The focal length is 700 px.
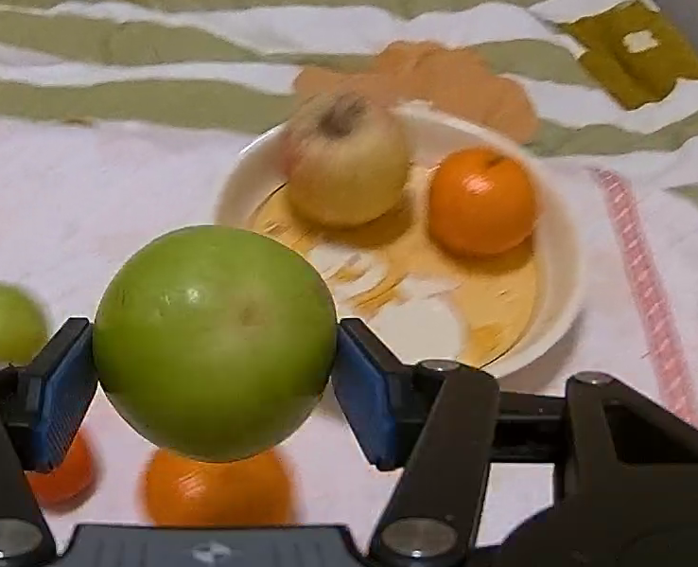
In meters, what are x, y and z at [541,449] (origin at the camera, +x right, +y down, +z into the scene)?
(0.030, 0.025, 0.103)

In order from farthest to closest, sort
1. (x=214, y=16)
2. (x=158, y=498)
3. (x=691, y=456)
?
(x=214, y=16)
(x=158, y=498)
(x=691, y=456)

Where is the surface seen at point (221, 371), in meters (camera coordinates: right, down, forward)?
(-0.021, 0.015, 0.120)

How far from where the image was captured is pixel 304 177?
356 millimetres

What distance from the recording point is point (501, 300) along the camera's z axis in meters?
0.366

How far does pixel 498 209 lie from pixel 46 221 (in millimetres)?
252

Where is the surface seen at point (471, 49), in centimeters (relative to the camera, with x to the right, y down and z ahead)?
(16.1, -28.6, 84.7)

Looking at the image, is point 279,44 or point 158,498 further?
point 279,44

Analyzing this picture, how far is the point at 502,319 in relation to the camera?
35.8 cm

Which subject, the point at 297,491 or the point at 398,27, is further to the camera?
the point at 398,27

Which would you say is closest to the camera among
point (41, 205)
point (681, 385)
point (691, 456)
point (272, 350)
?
point (691, 456)

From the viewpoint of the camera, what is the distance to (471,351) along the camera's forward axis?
343 millimetres

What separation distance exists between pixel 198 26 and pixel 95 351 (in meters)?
0.815

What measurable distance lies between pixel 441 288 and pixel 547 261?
6.3 cm

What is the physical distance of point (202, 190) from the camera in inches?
16.12

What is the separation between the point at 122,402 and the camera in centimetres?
12.7

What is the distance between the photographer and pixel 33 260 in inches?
14.21

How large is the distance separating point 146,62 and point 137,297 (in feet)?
2.526

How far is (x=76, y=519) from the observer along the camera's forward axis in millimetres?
271

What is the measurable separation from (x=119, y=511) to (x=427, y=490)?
0.785ft

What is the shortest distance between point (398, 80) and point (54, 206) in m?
0.524

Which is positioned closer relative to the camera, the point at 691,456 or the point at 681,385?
the point at 691,456

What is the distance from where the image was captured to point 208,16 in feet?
2.828
